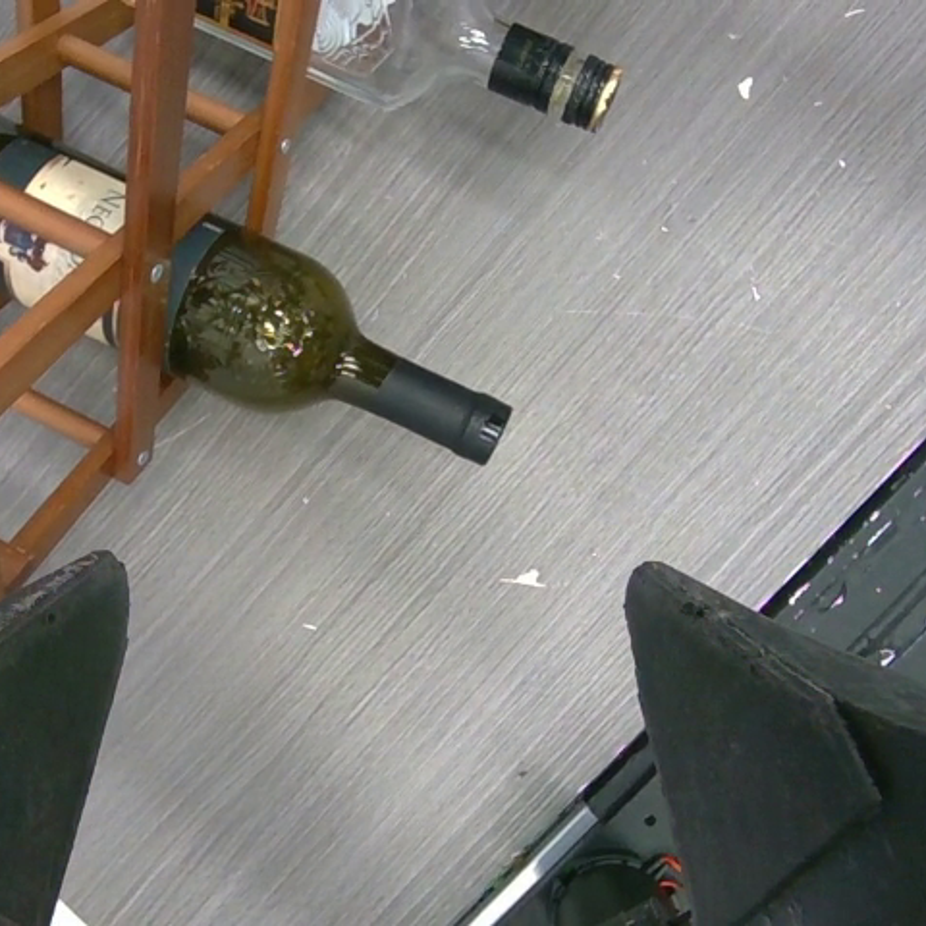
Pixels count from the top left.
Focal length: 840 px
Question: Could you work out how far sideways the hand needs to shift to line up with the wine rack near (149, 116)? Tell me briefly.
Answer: 7.0cm to the left.

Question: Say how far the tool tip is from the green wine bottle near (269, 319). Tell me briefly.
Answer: About 21.6cm straight-line.

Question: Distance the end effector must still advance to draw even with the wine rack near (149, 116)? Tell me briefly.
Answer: Around 16.2cm forward.

